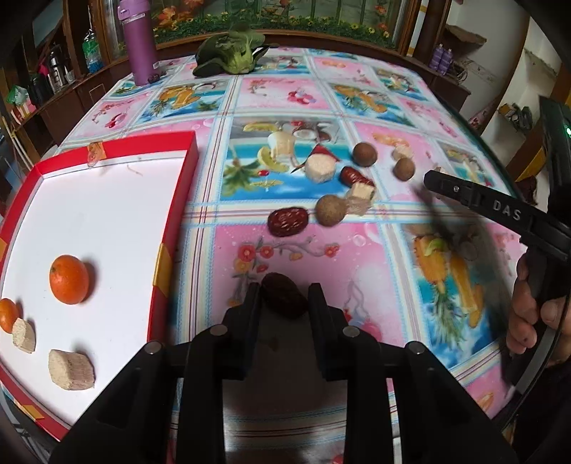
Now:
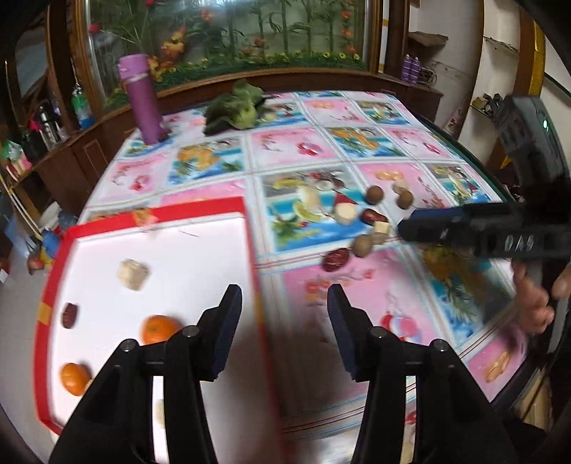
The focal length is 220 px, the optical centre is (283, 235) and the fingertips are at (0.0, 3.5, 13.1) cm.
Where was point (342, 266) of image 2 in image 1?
[295, 233]
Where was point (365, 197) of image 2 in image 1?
[352, 155]
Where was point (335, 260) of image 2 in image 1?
[284, 219]
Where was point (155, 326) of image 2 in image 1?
[56, 266]
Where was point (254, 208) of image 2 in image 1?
[212, 149]
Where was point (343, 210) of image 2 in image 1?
[317, 163]
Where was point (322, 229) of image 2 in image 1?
[284, 182]
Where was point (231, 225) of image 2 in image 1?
[176, 164]
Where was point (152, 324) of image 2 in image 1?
[55, 263]
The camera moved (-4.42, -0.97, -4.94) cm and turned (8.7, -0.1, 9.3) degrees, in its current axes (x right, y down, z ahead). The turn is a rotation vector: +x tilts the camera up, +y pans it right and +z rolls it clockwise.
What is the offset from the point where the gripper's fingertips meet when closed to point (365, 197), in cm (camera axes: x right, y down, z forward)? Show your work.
Same point in image 1: (352, 155)
Lens distortion: too large to triangulate
Depth ≈ 24.6 cm
Right of the camera ≈ 9.9 cm
Down from the camera ≈ -4.5 cm
Offset = (right, down, depth) − fingertips = (9.9, -4.5, 24.6) − (0.0, 3.5, 13.1) = (9.9, -8.0, 11.5) cm
Would closing now pinch that exact spot? no
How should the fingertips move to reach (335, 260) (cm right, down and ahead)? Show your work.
Same point in image 1: (284, 219)
Lens distortion: small
Corrected for the turn = (284, 219) rotated by (-8.7, 0.1, -9.3) degrees = (284, 252)
Disparity in x = 284 − 335 = -51 px
Pixels from centre = 284 − 283 = 1 px
Depth = (focal length × move right − pixels from centre × move ahead) ÷ disparity = (220 × (-4.42) − 1 × (-4.94)) ÷ (-51) = (-972.4 − (-4.94)) ÷ (-51) = -967.46 ÷ (-51) = 19.0 cm
Right of the camera ≈ 4.7 cm
Down from the camera ≈ 2.2 cm
Offset = (right, down, depth) − fingertips = (4.7, 2.2, 19.0) − (0.0, 3.5, 13.1) = (4.7, -1.3, 5.9) cm
Would closing now pinch that exact spot? no
